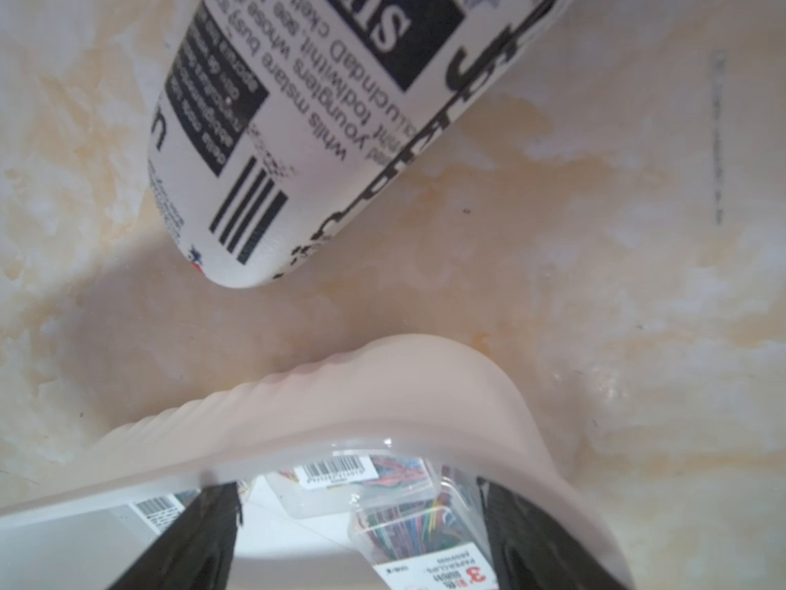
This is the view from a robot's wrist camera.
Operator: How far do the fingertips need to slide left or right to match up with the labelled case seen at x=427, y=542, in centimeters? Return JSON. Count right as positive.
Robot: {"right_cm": 3.0}
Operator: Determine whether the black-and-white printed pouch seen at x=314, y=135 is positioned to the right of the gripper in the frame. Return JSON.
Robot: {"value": false}
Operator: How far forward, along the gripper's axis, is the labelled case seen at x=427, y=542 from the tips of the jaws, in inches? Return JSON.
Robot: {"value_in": 1.3}
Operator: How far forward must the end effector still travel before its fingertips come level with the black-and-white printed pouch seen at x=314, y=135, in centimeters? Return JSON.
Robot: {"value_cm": 2.7}
